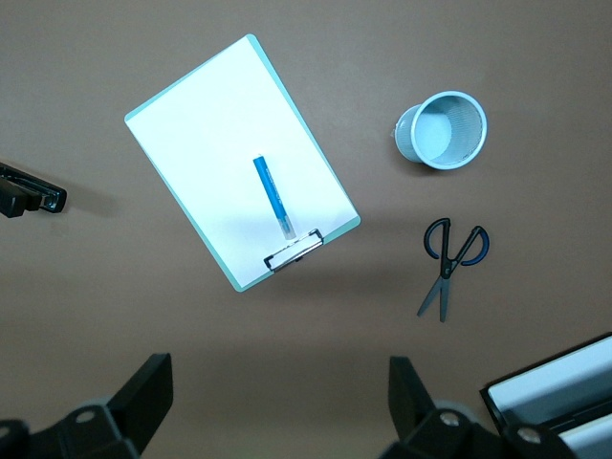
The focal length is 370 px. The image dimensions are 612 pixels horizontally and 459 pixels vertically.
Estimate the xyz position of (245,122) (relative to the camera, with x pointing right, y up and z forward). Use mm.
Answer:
(-90, 155, 529)

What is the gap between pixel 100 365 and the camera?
608 mm

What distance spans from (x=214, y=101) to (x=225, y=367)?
0.416 metres

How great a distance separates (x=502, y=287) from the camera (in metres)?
0.570

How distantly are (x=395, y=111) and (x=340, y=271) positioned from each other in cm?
24.7

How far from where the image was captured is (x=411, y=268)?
1.862 feet

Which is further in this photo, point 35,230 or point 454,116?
point 35,230

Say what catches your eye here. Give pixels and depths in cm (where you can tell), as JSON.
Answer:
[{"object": "pale blue mesh cup", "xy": [442, 130]}, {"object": "blue marker", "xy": [273, 198], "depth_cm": 53.6}, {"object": "white clipboard", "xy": [241, 161], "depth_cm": 53.8}]

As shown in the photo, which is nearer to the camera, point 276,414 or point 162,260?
point 162,260

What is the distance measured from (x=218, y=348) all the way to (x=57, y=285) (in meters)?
0.273

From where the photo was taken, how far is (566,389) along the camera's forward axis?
1.908 ft

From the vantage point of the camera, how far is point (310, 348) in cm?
59.6

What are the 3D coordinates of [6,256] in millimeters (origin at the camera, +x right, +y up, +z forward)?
(-474, -40, 574)

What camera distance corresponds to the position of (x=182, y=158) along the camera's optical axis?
53.9cm

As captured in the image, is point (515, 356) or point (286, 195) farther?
point (515, 356)

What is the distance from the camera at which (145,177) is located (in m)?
0.548

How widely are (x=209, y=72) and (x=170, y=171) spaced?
0.152 m

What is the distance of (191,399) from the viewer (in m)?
0.617
